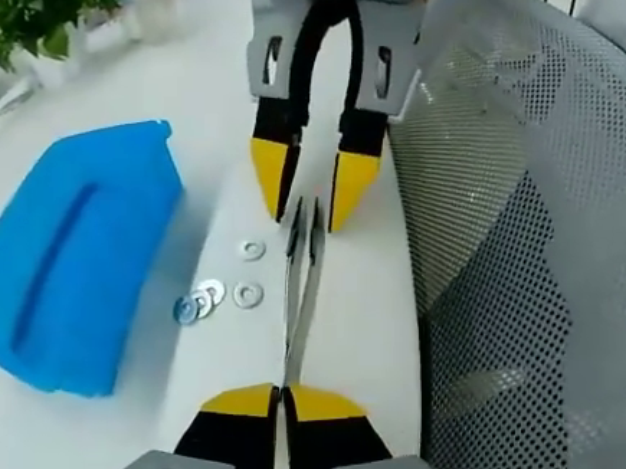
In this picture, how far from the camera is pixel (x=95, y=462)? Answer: 9.5 centimetres
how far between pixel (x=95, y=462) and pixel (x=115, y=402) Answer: 4.1 centimetres
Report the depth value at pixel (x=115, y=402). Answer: 11.8 centimetres
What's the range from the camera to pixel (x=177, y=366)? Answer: 13.4 centimetres
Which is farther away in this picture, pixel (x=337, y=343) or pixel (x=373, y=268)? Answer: pixel (x=373, y=268)
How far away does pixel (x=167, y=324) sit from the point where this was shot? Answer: 14.7 centimetres
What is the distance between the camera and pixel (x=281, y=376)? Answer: 13.4 centimetres
